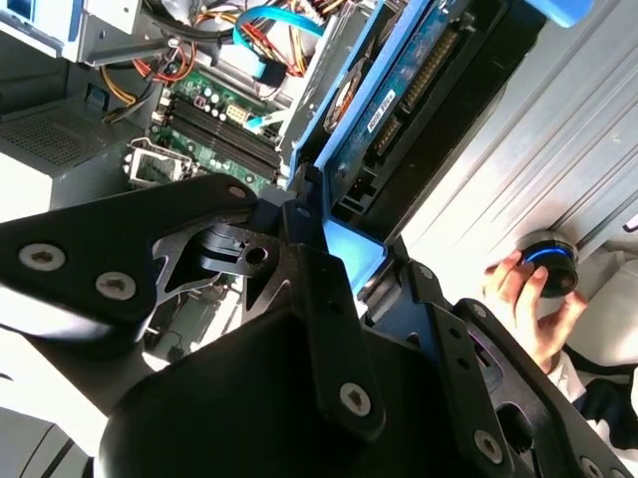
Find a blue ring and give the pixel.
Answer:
(550, 261)

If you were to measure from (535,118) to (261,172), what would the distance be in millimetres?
292

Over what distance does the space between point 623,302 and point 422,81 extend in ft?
2.314

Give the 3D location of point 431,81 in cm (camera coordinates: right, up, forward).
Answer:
(3.4, 4.6, 11.7)

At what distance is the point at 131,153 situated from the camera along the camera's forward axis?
43.7 cm

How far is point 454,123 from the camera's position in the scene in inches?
4.67

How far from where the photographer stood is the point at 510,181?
43.1 cm

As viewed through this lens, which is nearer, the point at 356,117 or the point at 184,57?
the point at 356,117

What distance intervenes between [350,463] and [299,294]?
0.034 metres

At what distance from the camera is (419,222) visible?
471 mm

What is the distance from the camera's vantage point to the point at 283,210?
0.114 metres

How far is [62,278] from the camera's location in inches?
2.52

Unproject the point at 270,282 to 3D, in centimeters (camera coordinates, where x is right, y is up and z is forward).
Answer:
(-1.2, -1.2, 10.3)

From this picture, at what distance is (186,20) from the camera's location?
0.344 m

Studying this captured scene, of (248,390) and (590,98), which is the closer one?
(248,390)

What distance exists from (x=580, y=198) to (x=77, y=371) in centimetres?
49.5

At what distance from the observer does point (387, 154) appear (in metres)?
0.128

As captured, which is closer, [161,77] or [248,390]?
[248,390]
